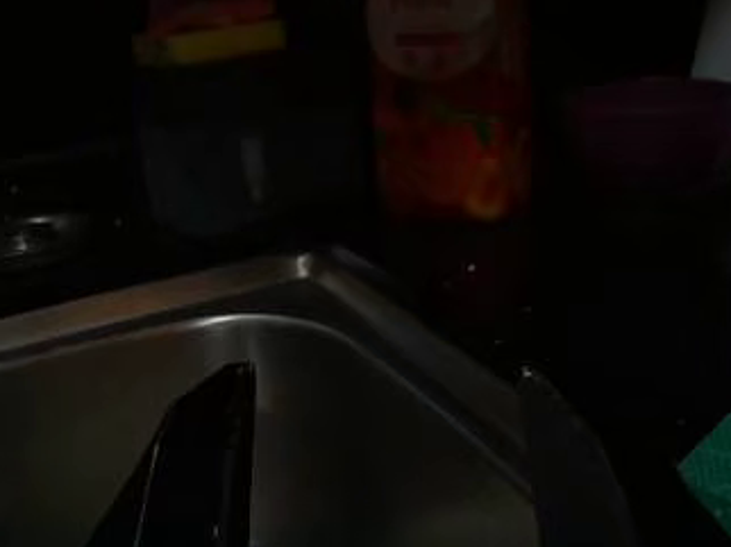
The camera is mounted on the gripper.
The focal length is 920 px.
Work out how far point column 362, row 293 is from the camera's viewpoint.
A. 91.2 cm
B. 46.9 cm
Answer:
B.
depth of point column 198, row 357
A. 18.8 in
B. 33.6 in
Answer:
A.
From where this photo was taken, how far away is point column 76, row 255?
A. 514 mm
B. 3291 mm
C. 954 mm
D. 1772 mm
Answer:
A.
